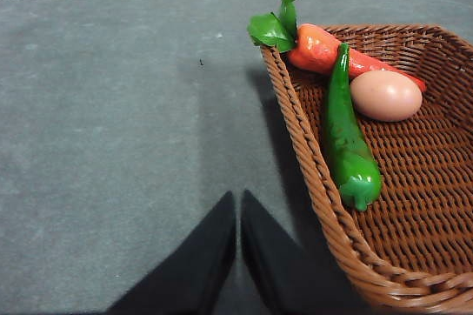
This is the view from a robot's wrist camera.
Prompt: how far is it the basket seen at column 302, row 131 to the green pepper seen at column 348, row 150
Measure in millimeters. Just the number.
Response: 40

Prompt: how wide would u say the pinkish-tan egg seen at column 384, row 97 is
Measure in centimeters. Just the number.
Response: 5.8

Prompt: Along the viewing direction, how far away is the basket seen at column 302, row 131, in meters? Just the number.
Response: 0.255

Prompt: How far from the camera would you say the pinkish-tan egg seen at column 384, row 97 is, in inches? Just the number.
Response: 13.1

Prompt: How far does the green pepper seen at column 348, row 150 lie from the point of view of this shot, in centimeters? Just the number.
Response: 27.0

